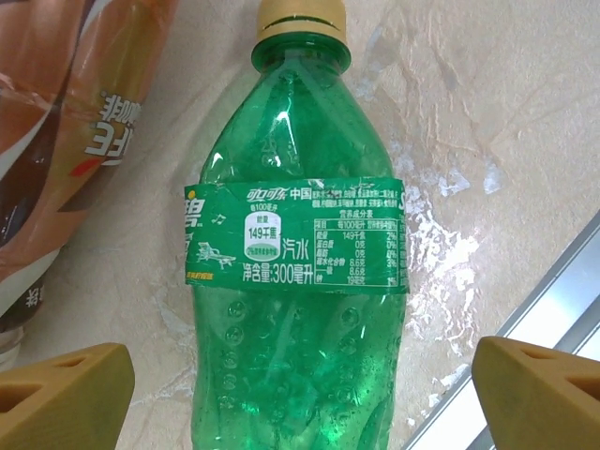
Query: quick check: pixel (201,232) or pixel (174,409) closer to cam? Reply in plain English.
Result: Depth-wise, of pixel (201,232) and pixel (174,409), the nearer is pixel (201,232).
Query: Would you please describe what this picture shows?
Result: A green plastic bottle with a yellow cap and a green label lies on a pale, marked surface between two gripper fingers, with part of a brown-wrapped bottle to its left.
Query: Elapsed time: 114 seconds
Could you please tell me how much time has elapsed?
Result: The elapsed time is 114 seconds.
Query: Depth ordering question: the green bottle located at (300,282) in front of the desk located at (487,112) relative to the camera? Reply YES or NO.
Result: YES
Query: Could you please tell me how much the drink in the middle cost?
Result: Sorry, I can't tell from a photo.
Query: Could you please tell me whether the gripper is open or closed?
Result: The gripper is open.
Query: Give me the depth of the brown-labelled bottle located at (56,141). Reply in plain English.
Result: The distance between the lens and the brown-labelled bottle located at (56,141) is 0.092 m.
